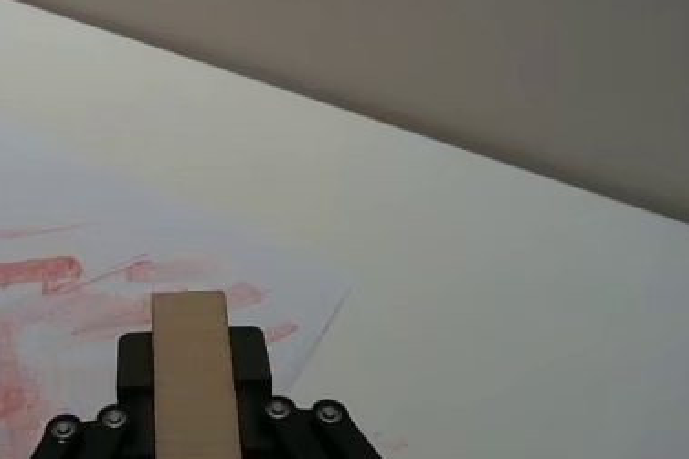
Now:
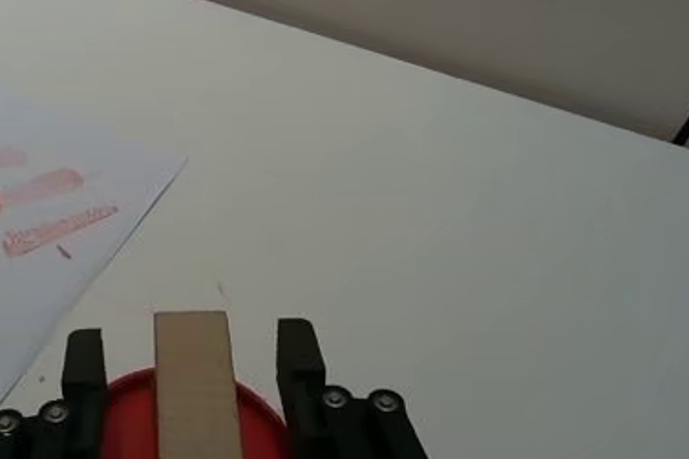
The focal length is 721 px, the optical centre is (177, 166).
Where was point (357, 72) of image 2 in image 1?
[507, 191]
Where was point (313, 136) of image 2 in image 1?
[472, 256]
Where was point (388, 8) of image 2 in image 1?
[533, 126]
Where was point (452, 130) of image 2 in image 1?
[608, 254]
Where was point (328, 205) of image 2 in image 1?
[495, 329]
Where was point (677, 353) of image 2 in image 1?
out of view
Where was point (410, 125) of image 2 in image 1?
[566, 248]
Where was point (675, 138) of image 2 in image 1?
out of view
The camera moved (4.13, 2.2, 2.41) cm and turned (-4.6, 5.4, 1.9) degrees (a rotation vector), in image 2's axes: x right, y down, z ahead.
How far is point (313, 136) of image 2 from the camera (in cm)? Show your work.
Match in image 1: (472, 256)
Lens distortion: small
Without the rotation = (472, 256) rotated by (4.6, -5.4, -1.9) degrees = (396, 187)
Disparity in x = 396 − 313 = 83 px
Pixels from centre = 396 − 177 = 219 px
Depth = (focal length × move right − pixels from centre × move ahead) ÷ disparity = (721 × 4.13 − 219 × 2.41) ÷ 83 = (2977.73 − 527.79) ÷ 83 = 2449.94 ÷ 83 = 29.5 cm
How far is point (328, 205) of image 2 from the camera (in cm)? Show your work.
Match in image 1: (495, 329)
Lens distortion: small
Without the rotation = (495, 329) rotated by (4.6, -5.4, -1.9) degrees = (417, 255)
Disparity in x = 417 − 328 = 89 px
Pixels from centre = 417 − 177 = 240 px
Depth = (focal length × move right − pixels from centre × move ahead) ÷ disparity = (721 × 4.13 − 240 × 2.41) ÷ 89 = (2977.73 − 578.4) ÷ 89 = 2399.33 ÷ 89 = 27.0 cm
